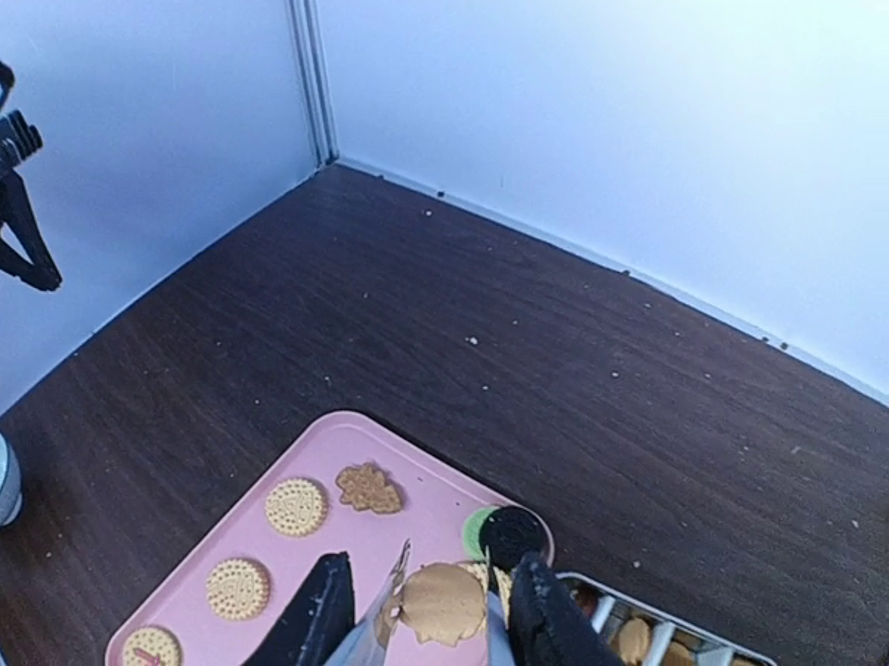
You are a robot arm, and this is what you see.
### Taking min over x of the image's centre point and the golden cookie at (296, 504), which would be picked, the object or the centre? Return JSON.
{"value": "the object"}

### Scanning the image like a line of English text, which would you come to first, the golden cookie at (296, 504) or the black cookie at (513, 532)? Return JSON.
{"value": "the golden cookie"}

